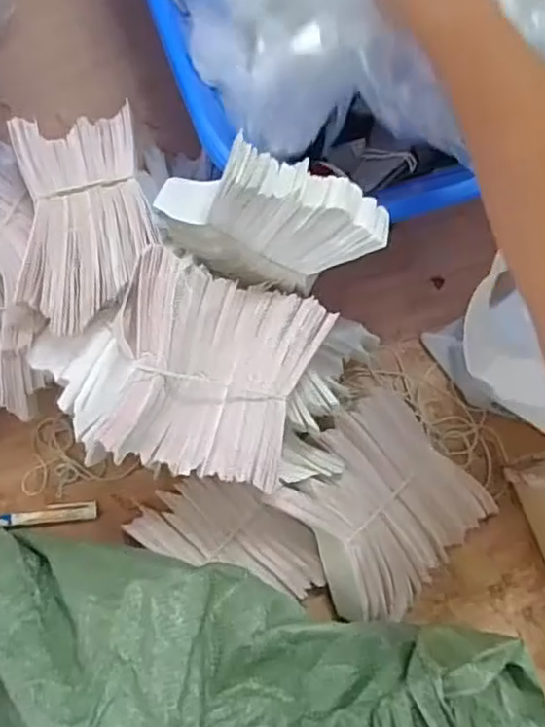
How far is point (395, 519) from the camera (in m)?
0.505
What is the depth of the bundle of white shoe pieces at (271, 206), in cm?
45.1
